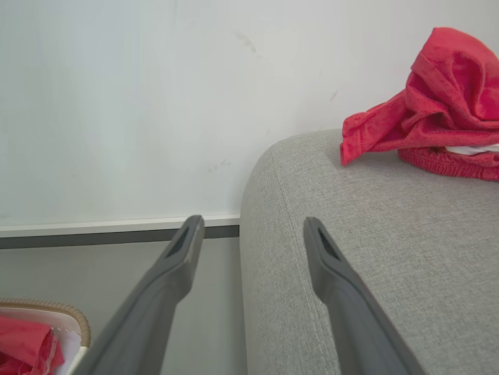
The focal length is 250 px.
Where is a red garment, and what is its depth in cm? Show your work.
Position in the image: (459, 107)
Edges: (465, 176), (491, 51)
Span in the image = sqrt((491 - 465)**2 + (176 - 51)**2) = 128 px
Real span ~ 10.0 cm
Depth = focal length * real span / span in the image = 250 * 10.0 / 128 = 19.5 cm
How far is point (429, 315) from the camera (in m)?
0.141
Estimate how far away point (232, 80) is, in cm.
43.4
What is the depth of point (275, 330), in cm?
18.6
